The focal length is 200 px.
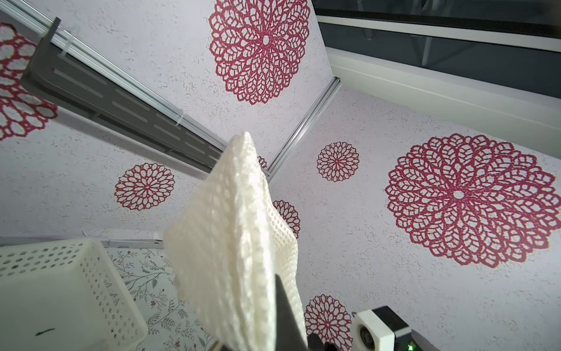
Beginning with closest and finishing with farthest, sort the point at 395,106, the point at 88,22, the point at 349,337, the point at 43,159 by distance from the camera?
the point at 88,22 < the point at 43,159 < the point at 349,337 < the point at 395,106

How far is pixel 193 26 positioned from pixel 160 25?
0.242ft

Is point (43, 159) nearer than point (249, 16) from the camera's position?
Yes

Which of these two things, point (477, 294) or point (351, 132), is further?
point (351, 132)

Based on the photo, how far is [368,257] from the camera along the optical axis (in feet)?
2.194

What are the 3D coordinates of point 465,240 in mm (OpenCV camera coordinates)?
(575, 181, 565)

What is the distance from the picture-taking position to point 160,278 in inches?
23.06

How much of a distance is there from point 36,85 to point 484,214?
105.3 cm

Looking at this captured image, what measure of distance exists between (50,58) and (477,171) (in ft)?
3.447

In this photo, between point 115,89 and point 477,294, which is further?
point 477,294

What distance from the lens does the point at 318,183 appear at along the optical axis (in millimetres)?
832

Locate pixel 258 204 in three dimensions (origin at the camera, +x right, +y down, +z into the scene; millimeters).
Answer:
(-3, 11, 75)

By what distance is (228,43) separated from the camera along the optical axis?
0.539 meters

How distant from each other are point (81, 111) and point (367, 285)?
860mm

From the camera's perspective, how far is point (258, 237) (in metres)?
0.070

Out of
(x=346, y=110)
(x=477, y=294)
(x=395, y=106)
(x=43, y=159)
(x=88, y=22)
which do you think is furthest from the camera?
(x=346, y=110)

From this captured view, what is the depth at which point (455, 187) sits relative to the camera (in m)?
0.611

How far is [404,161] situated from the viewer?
2.292 feet

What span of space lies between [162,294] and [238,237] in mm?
631

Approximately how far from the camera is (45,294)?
37.9 cm

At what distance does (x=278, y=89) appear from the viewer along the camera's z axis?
2.375ft

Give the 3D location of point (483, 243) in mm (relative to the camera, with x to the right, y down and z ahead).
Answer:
(605, 181, 547)

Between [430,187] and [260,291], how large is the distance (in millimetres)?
787
